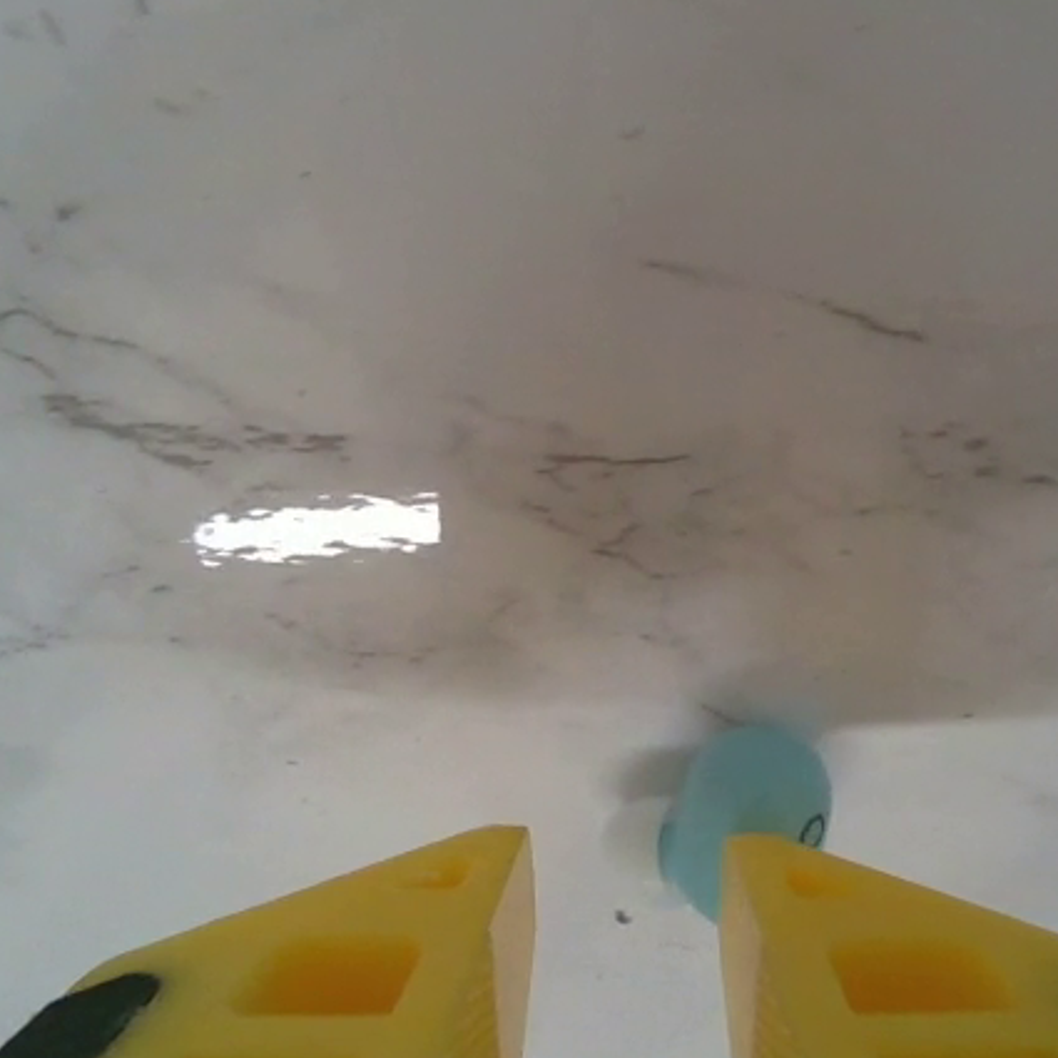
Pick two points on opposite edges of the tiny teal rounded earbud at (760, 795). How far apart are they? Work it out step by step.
Physical span ≈ 2.2 cm
Edge pixels: (661, 866), (818, 755)
Span in pixels = √((818 − 661)² + (866 − 755)²) = 192 px
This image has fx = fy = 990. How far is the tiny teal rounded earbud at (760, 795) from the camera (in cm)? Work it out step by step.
Distance from the camera = focal length × physical span ÷ span in pixels = 990 × 2.2 ÷ 192 = 11.3 cm
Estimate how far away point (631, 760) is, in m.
0.11
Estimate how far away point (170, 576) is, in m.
0.10
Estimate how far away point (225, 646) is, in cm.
10.7
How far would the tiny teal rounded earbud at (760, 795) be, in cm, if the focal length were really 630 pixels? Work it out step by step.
Distance from the camera = focal length × physical span ÷ span in pixels = 630 × 2.2 ÷ 192 = 7.2 cm
